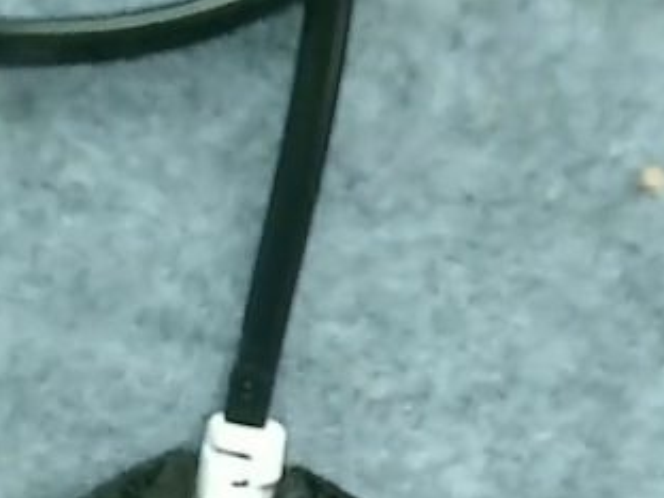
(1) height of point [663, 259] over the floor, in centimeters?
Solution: 0.0
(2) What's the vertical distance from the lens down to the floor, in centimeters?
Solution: 10.4
